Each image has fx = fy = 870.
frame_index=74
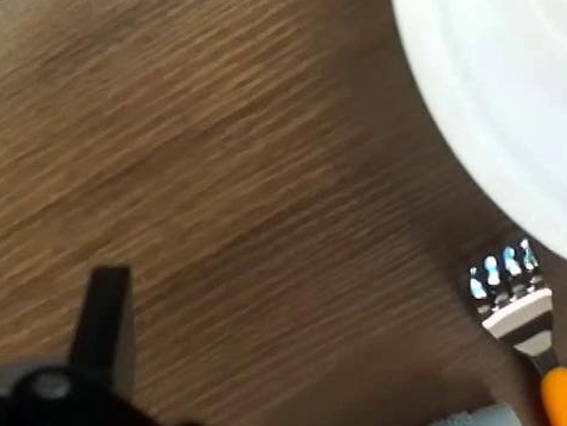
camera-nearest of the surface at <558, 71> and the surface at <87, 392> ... surface at <87, 392>
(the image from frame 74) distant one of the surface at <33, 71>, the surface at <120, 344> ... surface at <33, 71>
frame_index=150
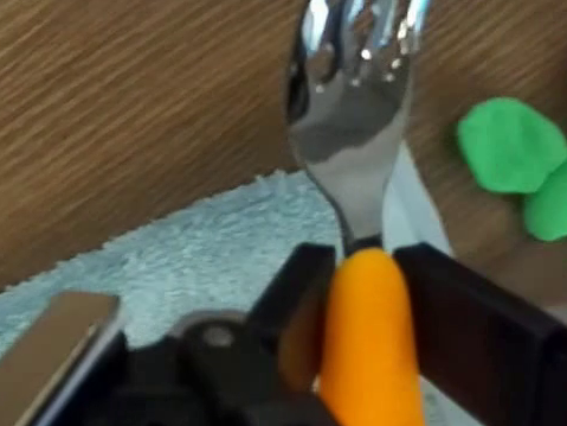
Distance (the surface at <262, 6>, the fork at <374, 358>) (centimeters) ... 16.6
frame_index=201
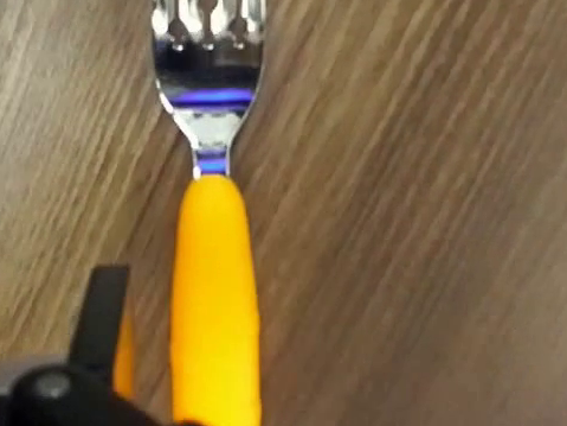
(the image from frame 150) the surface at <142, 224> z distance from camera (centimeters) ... 29.7
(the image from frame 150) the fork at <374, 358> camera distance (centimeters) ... 13.8
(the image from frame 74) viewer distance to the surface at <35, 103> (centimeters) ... 28.0
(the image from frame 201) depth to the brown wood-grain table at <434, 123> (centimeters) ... 22.2
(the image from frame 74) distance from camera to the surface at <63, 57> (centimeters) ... 27.9
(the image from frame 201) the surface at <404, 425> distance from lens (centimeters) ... 24.2
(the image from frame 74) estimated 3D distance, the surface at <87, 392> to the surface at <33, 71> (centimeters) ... 18.9
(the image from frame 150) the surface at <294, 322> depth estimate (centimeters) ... 13.3
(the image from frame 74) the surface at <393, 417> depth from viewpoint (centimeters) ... 32.5
